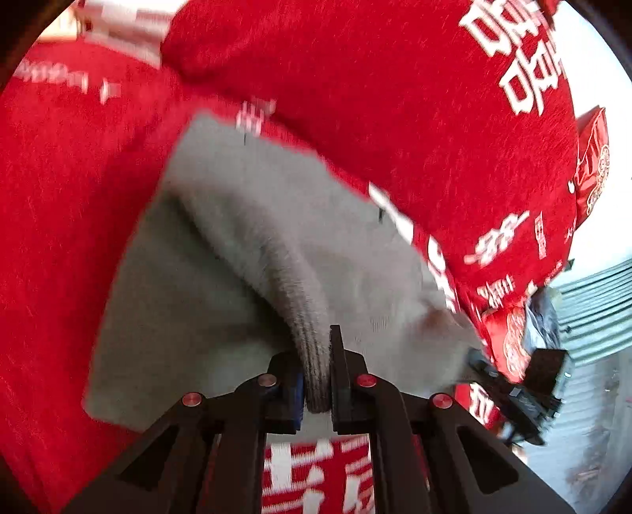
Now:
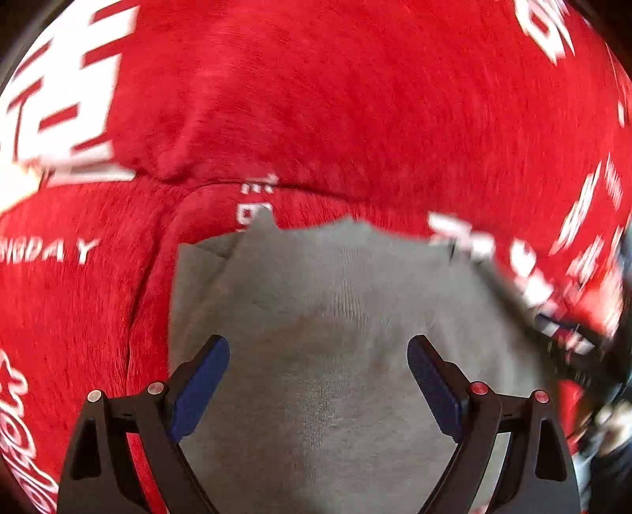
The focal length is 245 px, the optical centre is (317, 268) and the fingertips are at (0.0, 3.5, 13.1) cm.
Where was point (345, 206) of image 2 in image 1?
[311, 149]
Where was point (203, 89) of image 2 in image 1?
[264, 25]
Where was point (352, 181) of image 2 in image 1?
[326, 133]
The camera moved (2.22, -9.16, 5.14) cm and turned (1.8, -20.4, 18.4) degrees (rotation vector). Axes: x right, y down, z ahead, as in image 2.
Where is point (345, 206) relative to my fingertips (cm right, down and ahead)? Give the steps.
Match in image 1: (311, 149)
Lens distortion: too large to triangulate
Depth ≈ 23.8 cm
Right of the camera ≈ 2.8 cm
Down from the camera ≈ -6.2 cm
From the fingertips = (right, down, depth) − fingertips = (2.8, -6.2, 23.8) − (0.0, 3.5, 13.1) = (2.8, -9.7, 10.7) cm
Between the fingers? no
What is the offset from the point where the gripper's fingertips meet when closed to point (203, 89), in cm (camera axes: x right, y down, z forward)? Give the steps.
Match in image 1: (264, 25)
Lens distortion: too large to triangulate
Depth ≈ 13.4 cm
Right of the camera ≈ -8.7 cm
Down from the camera ≈ -13.7 cm
From the fingertips = (right, down, depth) − fingertips = (-8.7, -13.7, 13.4) − (0.0, 3.5, 13.1) = (-8.7, -17.2, 0.3) cm
Between the fingers? no
